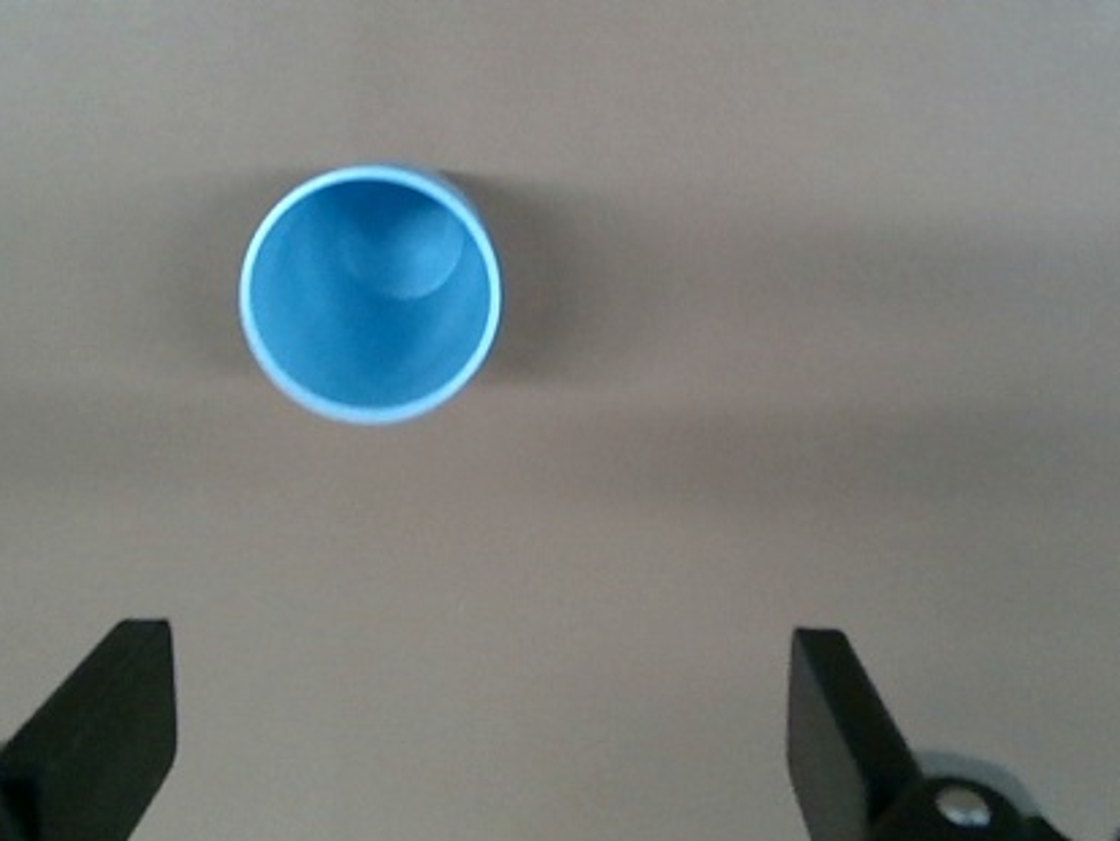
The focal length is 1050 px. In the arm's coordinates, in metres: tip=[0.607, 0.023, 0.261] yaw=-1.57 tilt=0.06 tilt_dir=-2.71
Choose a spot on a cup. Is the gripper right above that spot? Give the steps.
Cup: at (370, 275)
Spot straight below the gripper: (510, 306)
Offset right in the image ≈ -0.055 m
Offset up in the image ≈ 0.014 m
Image right, in the arm's axes = (cos(yaw), sin(yaw)) = (cos(-1.57), sin(-1.57)) = (0.001, -1.000)
Image up, in the arm's axes = (-sin(yaw), cos(yaw)) = (1.000, 0.001)
Move = offset right × image right + offset up × image up = -0.055 × (0.001, -1.000) + 0.014 × (1.000, 0.001) = (0.014, 0.055) m
New position = tip + move = (0.607, 0.023) + (0.014, 0.055) = (0.621, 0.078) m
Distance to move = √(0.014² + 0.055²) = 0.057 m
Lined up (within 0.02 m)? 0.057 ≥ 0.02, so no
